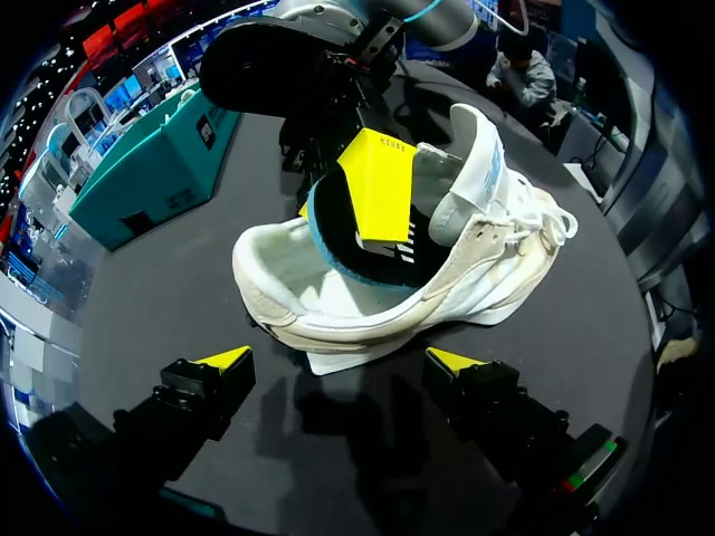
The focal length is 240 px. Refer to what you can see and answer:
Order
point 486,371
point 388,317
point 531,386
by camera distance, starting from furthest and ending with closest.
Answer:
1. point 531,386
2. point 388,317
3. point 486,371

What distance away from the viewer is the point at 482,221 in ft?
0.29

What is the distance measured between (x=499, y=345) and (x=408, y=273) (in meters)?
0.13

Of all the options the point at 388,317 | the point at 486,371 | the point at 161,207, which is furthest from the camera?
the point at 161,207

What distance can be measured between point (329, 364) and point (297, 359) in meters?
0.03

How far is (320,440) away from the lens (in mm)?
149

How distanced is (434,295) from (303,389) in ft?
0.44

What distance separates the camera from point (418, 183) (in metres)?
0.13

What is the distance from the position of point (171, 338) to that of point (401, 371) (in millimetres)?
244

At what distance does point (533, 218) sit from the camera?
114 millimetres

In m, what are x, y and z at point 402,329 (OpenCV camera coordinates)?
(0.026, 0.031, 0.114)

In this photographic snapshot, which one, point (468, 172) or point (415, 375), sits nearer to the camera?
point (468, 172)

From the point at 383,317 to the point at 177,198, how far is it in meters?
0.34

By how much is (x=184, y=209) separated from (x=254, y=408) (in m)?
0.30

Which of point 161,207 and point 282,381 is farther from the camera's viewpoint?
point 161,207

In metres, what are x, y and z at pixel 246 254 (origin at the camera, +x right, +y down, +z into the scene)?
(-0.044, -0.006, 0.094)

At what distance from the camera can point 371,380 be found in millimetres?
171

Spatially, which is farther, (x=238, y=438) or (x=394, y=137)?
(x=238, y=438)

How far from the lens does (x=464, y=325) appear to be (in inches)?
7.09

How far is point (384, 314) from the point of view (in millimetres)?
110

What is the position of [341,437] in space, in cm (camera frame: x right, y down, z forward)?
(-0.7, 13.2, 15.0)

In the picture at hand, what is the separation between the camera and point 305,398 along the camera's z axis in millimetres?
168

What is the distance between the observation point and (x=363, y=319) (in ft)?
0.36
